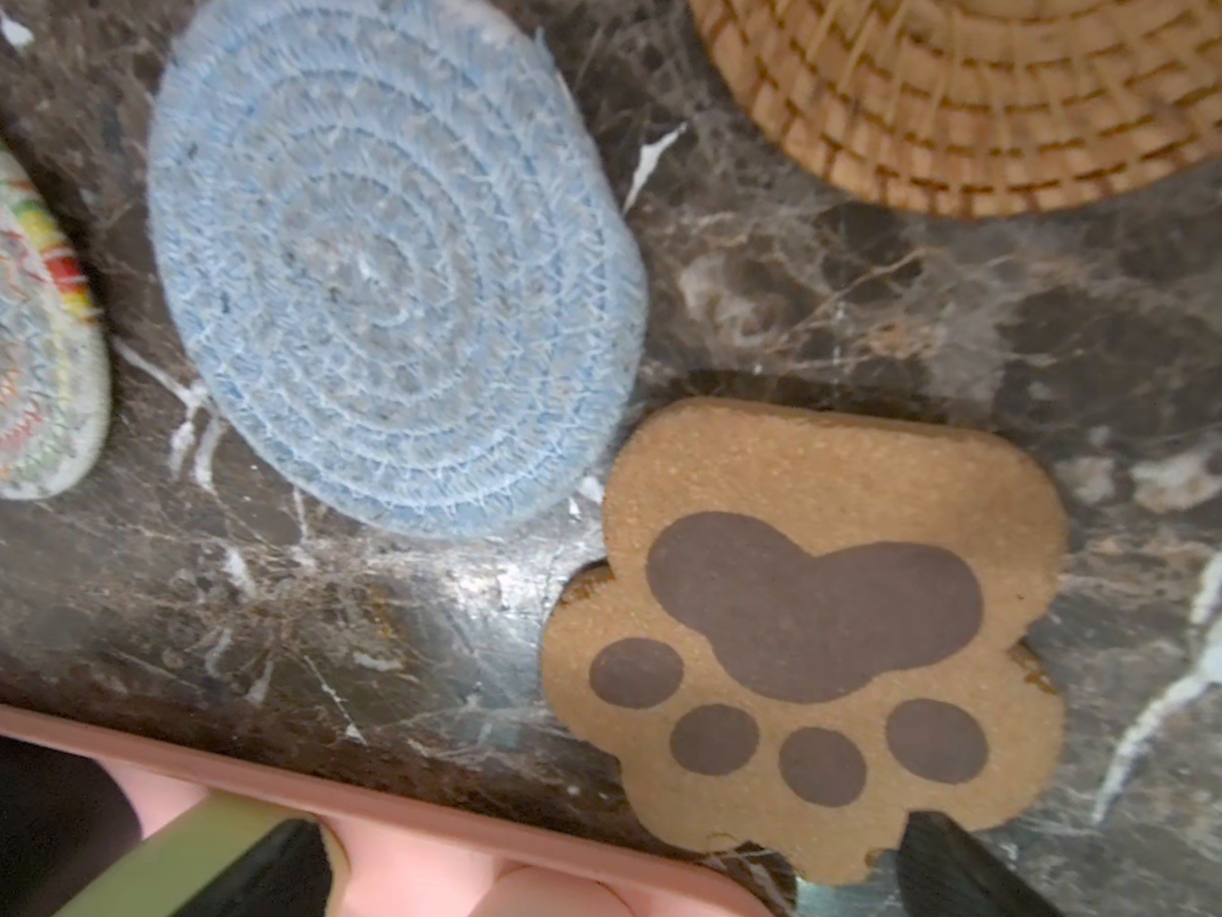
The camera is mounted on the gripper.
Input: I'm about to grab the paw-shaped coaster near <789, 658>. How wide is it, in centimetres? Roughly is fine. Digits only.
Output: 11
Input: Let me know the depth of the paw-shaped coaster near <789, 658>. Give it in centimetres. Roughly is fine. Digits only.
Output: 14
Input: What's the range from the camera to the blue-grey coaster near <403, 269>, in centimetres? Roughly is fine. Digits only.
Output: 12
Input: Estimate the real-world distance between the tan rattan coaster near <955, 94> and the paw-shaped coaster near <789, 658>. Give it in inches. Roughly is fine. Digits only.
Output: 4
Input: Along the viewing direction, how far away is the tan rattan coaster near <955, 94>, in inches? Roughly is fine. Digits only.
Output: 4
